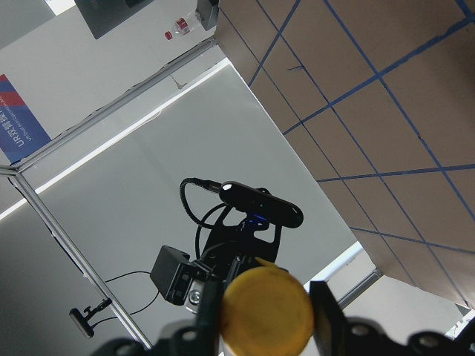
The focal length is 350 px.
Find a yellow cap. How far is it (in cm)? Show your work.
Position in the image: (266, 308)
Edge pixels: (221, 308), (312, 308)
Span in the image = 312 - 221 = 91 px
True span ~ 3.9 cm
Depth = focal length * true span / span in the image = 350 * 3.9 / 91 = 15.0 cm
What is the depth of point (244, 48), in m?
1.204
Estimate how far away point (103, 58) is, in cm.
223.8
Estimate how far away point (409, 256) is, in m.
1.125
